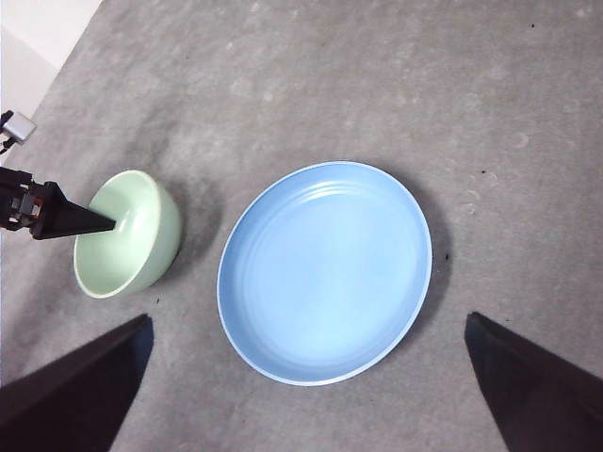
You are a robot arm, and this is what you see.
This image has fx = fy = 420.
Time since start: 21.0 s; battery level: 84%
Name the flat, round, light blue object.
A plate
between pixel 472,88 and pixel 349,418 which is further from camera
Pixel 472,88.
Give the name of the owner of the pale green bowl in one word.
Unknown
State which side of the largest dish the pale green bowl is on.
The pale green bowl is to the left of the largest dish.
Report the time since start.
The time since start is 21.0 s.
Checking: how far is the blue plate located at 325,273 from my camera right now in cm?
About 37.7 cm.
Depth-wise, the green bowl located at 127,236 or pixel 330,313: which comes first?
Pixel 330,313.
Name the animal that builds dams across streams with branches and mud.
A beaver
What's the camera's distance to pixel 530,111 in cm?
About 36.3 cm.
